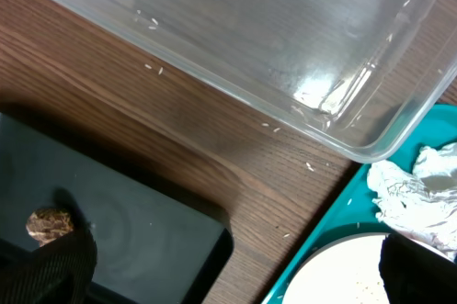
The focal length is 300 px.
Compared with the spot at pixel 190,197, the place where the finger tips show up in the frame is lower.
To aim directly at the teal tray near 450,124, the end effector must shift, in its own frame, down.
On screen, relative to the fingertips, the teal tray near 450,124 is higher.
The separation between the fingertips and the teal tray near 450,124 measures 26 cm.
